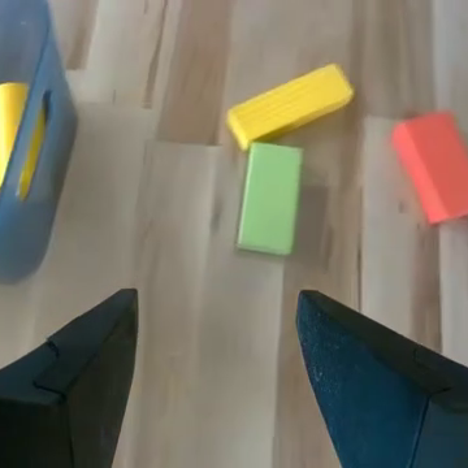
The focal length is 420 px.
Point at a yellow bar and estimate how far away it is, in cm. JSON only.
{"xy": [290, 105], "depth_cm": 24.4}
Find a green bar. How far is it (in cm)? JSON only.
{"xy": [269, 196], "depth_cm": 23.3}
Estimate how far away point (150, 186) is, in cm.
24.8
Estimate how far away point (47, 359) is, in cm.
6.7
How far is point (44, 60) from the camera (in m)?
0.183
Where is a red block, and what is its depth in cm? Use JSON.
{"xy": [441, 165], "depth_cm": 23.4}
